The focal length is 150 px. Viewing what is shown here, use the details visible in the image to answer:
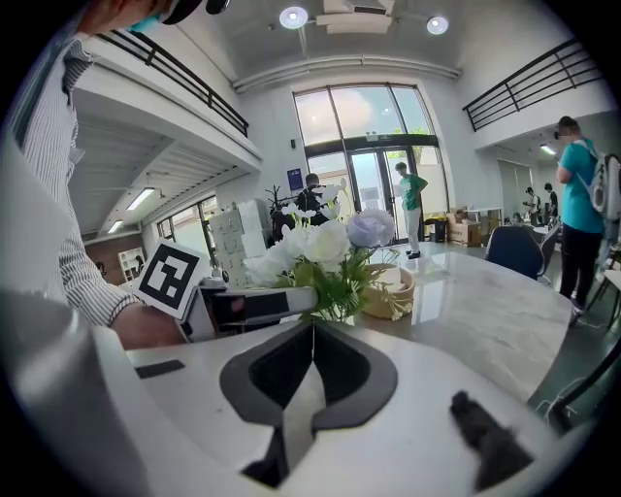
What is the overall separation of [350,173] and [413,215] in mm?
1660

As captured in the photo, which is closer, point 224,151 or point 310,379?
point 310,379

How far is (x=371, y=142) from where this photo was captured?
2.824m

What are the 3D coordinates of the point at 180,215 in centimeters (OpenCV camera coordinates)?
(-423.5, -101.0, 360.1)

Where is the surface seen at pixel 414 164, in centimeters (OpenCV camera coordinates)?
(239.7, -198.7, 284.3)

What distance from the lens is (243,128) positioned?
265.1cm

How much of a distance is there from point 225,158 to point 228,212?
3.816 feet

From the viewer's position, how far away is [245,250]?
114.21 inches

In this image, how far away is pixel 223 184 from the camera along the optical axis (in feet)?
10.364

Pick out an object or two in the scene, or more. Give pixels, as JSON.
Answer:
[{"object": "flowers", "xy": [325, 248]}]

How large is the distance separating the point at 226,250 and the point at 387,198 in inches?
153.90

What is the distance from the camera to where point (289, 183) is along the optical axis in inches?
118.34

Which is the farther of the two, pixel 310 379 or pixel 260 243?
pixel 260 243

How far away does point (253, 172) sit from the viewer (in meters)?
2.954

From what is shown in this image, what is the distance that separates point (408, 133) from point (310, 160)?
2.541 metres

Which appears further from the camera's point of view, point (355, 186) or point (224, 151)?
point (355, 186)

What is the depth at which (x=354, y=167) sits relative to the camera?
121.19 inches

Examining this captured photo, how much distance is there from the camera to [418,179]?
2137 mm
